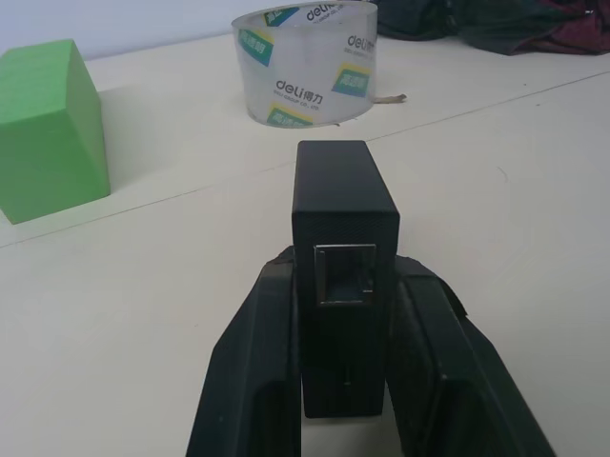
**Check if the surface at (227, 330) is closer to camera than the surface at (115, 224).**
Yes

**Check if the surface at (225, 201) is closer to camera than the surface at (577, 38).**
Yes

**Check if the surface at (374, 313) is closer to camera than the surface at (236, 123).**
Yes

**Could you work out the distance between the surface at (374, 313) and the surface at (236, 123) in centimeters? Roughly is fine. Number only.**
22

